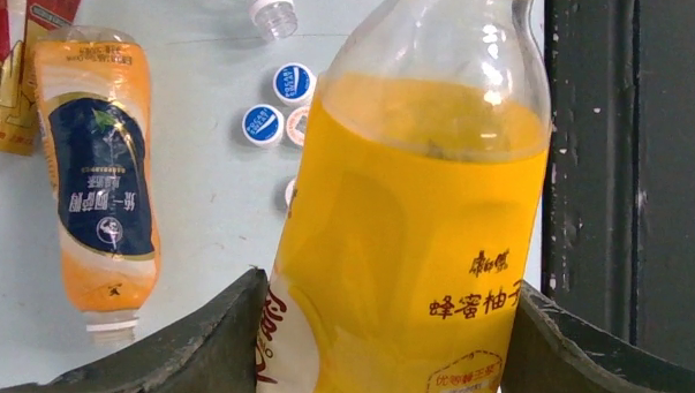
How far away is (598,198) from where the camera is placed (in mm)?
340

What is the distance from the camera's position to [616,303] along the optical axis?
332mm

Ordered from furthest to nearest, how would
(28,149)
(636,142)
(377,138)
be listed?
1. (28,149)
2. (636,142)
3. (377,138)

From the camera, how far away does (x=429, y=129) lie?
0.283 feet

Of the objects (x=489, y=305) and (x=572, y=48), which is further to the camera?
(x=572, y=48)

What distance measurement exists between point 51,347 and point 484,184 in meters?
0.406

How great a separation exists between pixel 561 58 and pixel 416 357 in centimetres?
31.6

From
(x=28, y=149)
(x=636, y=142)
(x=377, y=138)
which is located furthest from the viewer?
(x=28, y=149)

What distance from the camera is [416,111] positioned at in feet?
0.285

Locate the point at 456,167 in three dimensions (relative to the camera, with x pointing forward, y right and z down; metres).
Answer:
(0.086, 0.019, -0.005)

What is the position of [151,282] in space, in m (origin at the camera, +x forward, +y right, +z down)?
(0.346, -0.132, 0.059)

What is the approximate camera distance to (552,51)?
1.159 ft

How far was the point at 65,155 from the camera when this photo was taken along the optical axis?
0.334 metres

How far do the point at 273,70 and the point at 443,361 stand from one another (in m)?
0.314

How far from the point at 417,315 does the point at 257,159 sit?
0.295m

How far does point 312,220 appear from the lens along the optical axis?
98 millimetres

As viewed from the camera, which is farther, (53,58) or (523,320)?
(53,58)

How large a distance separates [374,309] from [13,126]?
356mm

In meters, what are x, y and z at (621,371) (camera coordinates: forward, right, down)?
(0.068, 0.041, 0.026)

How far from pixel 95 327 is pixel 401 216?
0.310m

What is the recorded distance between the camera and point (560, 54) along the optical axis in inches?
13.86

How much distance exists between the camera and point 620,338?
1.082 ft
